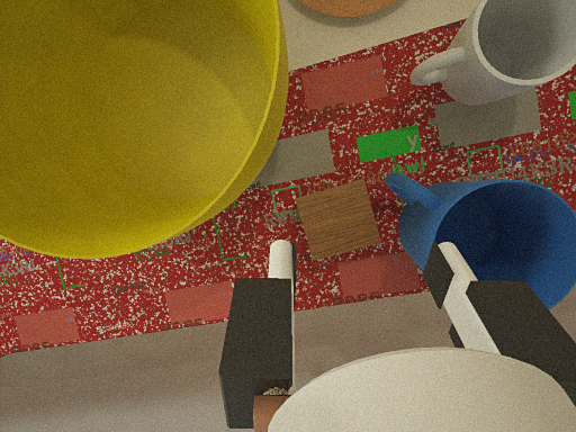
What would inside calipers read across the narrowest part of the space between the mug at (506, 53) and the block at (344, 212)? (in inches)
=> 3.4
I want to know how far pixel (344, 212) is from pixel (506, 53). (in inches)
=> 7.9
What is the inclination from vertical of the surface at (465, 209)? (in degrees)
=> 90
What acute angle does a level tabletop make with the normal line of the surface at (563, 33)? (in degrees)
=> 2
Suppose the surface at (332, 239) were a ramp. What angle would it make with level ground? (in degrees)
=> 0
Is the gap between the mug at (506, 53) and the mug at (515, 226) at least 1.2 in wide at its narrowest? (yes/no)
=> yes
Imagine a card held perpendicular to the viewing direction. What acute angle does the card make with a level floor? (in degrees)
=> 9
